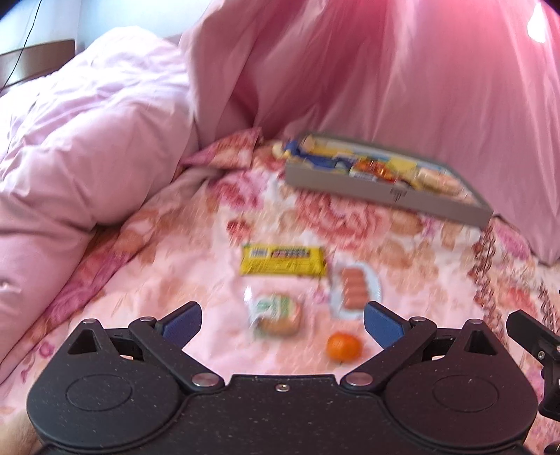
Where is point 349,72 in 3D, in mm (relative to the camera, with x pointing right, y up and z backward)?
(161, 408, -522)

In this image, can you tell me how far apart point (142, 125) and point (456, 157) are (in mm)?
651

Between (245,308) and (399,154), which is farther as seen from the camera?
(399,154)

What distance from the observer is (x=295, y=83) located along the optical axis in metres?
0.481

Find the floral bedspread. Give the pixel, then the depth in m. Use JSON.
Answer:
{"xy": [196, 245], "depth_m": 0.362}

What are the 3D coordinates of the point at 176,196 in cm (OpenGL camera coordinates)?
(-17.1, 7.3, -39.2)

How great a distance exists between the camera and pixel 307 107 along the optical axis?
0.564m

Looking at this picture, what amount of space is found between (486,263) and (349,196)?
26.5cm

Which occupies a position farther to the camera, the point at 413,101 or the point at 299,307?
the point at 413,101

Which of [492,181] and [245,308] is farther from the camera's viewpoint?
[492,181]

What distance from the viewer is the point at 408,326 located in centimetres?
9.1

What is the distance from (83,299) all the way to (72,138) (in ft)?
0.653

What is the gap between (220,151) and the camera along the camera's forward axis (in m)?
0.414

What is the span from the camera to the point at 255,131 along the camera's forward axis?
1.531 feet

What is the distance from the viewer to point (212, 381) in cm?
5.8

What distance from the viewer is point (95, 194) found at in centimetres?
26.5

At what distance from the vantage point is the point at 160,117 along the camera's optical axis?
1.127ft

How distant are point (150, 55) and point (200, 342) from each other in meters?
0.633
